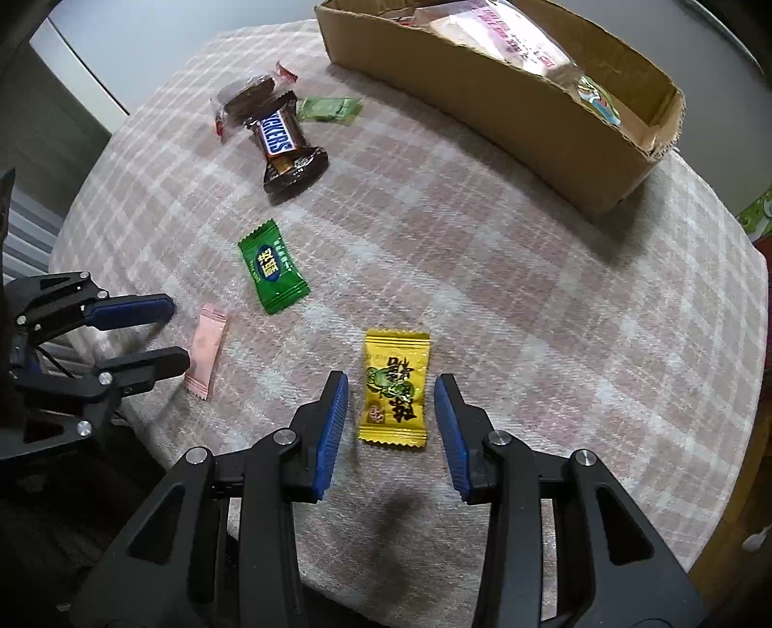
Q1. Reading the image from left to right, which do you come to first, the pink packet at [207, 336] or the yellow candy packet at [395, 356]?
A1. the pink packet

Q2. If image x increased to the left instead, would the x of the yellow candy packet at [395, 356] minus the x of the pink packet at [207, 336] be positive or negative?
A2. negative

